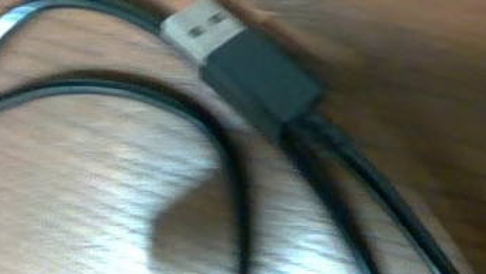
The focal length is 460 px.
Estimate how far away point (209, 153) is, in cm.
10.8
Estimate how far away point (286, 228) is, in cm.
10.6
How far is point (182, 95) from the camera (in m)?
0.11
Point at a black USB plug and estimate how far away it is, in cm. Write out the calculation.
Location: (251, 72)
Opposite edges: (180, 11), (299, 115)
Span in the image = √((299 − 180)² + (115 − 11)²) = 158 px
Actual span ≈ 3.5 cm
Distance = focal length × actual span / span in the image = 460 × 3.5 / 158 = 10.2 cm
